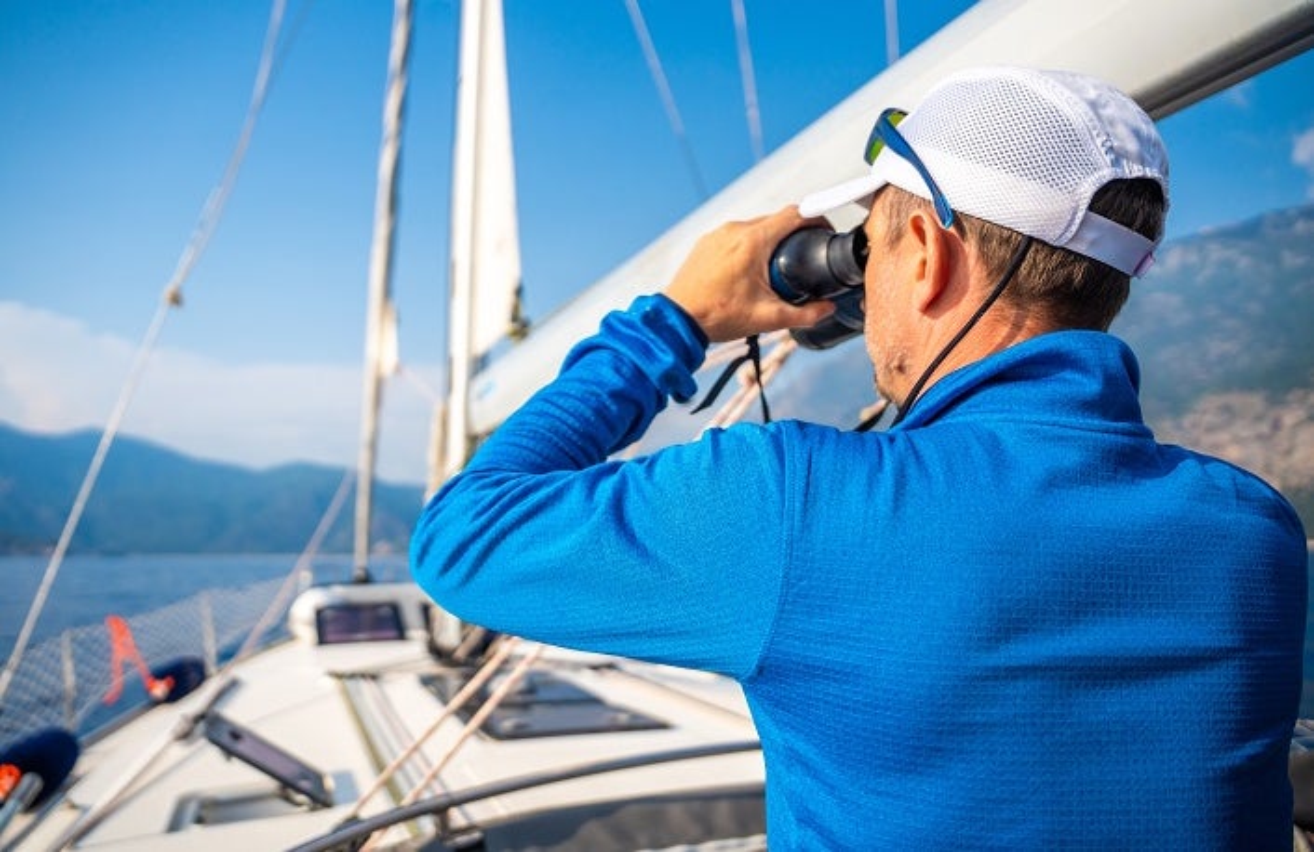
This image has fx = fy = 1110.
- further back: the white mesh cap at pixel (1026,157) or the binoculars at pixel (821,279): The binoculars
